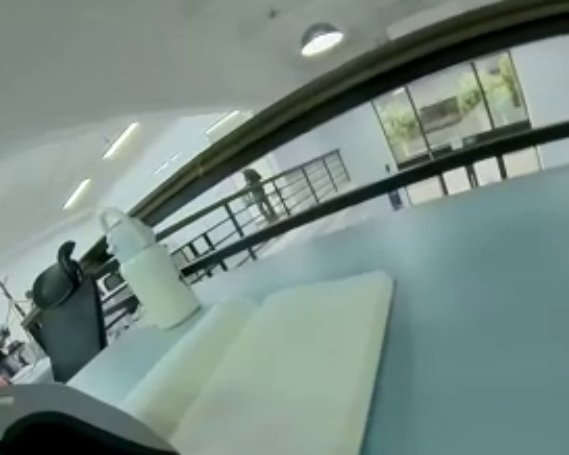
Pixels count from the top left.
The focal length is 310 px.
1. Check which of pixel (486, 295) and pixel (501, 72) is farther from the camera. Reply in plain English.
I think pixel (501, 72).
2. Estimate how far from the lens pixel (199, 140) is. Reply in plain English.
Depth: 5715 mm.
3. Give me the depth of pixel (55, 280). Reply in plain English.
Around 988 mm.
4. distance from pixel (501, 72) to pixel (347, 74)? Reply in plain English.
About 7125 mm.
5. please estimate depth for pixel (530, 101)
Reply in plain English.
About 5334 mm.
